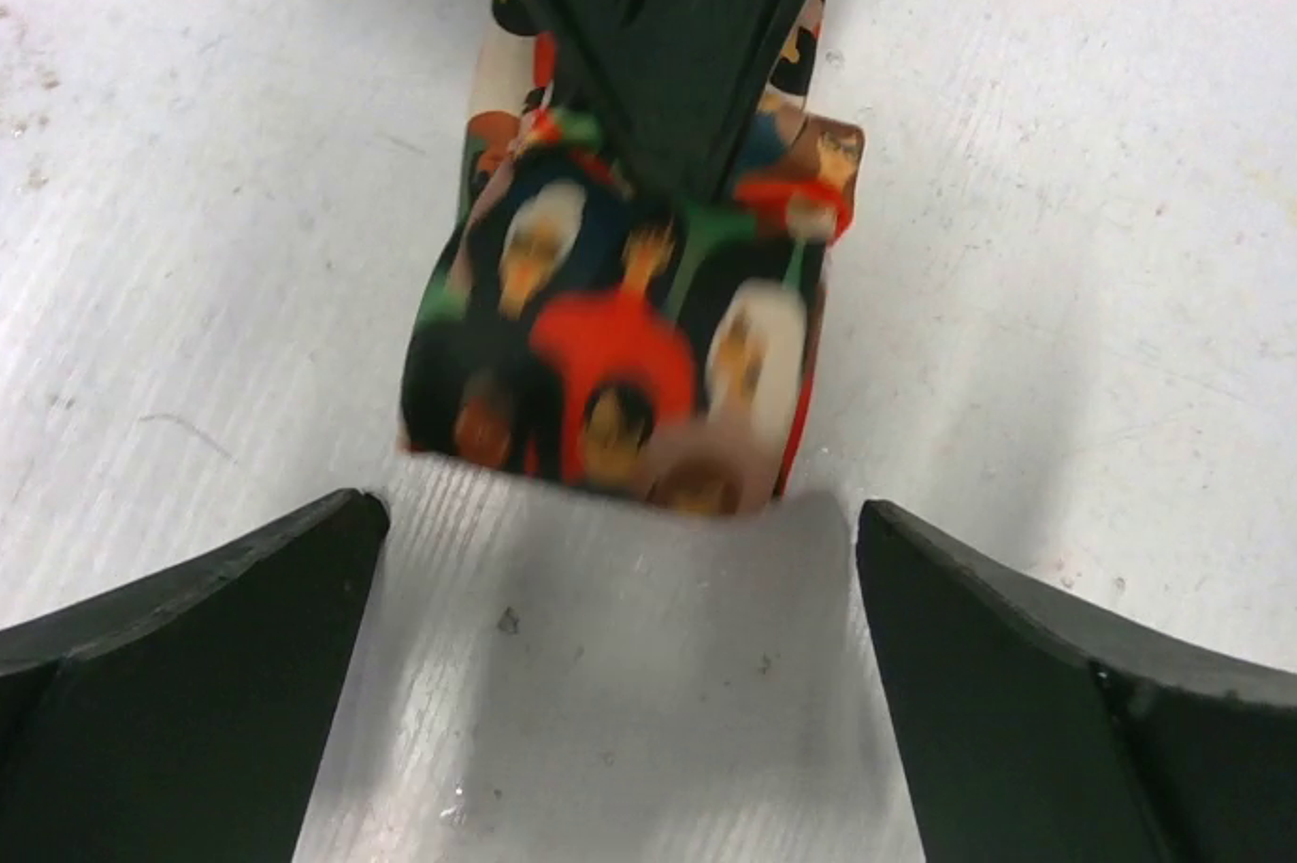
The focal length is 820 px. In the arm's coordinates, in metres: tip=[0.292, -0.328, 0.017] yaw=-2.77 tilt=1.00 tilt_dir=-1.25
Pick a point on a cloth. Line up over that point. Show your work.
Cloth: at (613, 349)
Spot straight below the gripper: (610, 513)
Gap right in the picture: about -0.002 m
Gap up in the picture: about 0.022 m
Picture right, in the arm's axes = (cos(yaw), sin(yaw)) = (cos(-2.77), sin(-2.77)) = (-0.932, -0.363)
Picture up, in the arm's axes = (-sin(yaw), cos(yaw)) = (0.363, -0.932)
Move = gap right * picture right + gap up * picture up = -0.002 * (-0.932, -0.363) + 0.022 * (0.363, -0.932) = (0.010, -0.020) m
Goal = tip + move = (0.292, -0.328) + (0.010, -0.020) = (0.302, -0.348) m
Length of the move = sqrt(0.010^2 + (-0.020)^2) = 0.022 m
Already lined up (within 0.02 m)? 0.022 >= 0.02, so no
